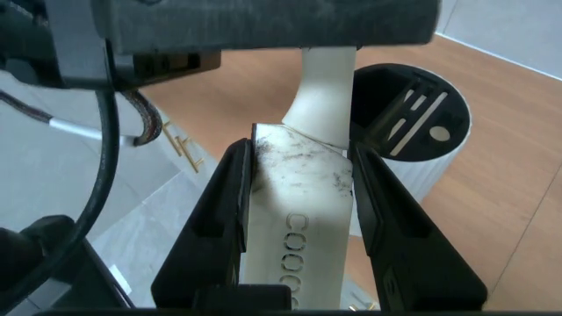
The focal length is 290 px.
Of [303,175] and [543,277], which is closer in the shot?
[303,175]

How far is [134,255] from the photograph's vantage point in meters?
1.31

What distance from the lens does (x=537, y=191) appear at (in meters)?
0.46

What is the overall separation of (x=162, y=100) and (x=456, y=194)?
620 mm

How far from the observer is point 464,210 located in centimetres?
44.6

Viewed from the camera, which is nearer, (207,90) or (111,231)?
(207,90)

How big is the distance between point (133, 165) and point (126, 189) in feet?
0.42

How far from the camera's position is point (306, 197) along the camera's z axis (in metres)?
0.12

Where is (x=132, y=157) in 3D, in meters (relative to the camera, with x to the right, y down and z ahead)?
(-0.609, 0.006, 1.188)

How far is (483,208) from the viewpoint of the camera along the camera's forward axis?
1.464 ft

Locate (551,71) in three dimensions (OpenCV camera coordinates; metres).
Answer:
(0.577, -0.179, 0.599)

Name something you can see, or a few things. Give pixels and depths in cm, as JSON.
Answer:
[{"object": "shared white holder", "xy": [414, 174], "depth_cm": 27.6}]

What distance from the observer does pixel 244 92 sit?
0.65m

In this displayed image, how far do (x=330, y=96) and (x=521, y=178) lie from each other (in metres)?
0.53

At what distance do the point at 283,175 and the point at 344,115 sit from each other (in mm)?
38

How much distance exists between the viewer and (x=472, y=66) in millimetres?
644

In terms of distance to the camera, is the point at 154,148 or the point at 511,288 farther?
the point at 154,148

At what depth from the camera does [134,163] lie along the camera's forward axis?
3.991 ft
